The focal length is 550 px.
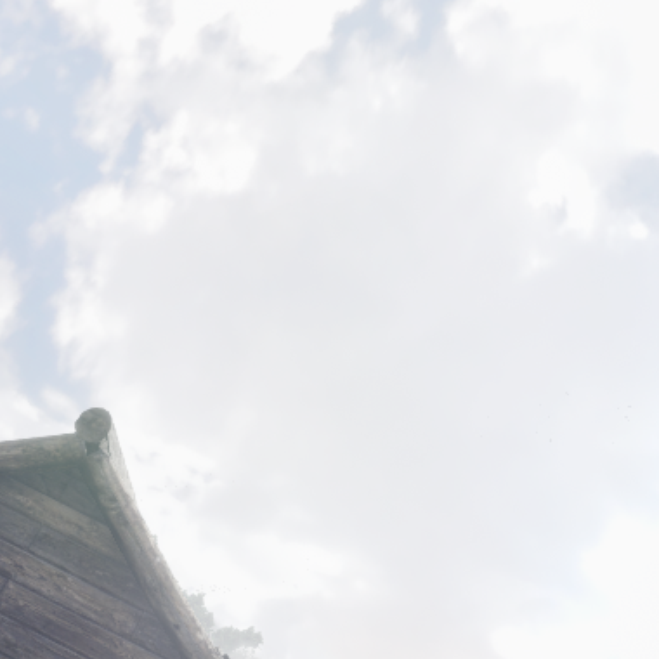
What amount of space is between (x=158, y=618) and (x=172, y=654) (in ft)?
1.29

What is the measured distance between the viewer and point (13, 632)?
5900 mm

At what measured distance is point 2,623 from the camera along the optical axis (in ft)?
19.4

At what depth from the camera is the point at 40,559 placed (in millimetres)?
6255

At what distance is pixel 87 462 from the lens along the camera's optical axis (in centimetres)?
668

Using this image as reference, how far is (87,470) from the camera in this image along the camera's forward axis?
21.9 feet

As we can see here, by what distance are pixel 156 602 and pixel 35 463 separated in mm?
2155

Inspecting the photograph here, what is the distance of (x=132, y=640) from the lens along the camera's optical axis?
6.24m

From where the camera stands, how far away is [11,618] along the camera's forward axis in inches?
234

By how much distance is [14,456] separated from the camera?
253 inches

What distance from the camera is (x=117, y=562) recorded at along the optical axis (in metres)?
6.50

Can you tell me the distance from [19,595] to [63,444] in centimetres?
163

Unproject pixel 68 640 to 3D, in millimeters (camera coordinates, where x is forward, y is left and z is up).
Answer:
(6037, 2872, -3346)

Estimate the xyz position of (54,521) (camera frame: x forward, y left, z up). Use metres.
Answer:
(6.46, 3.29, -2.25)

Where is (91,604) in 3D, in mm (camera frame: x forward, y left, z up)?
(6244, 2723, -3059)
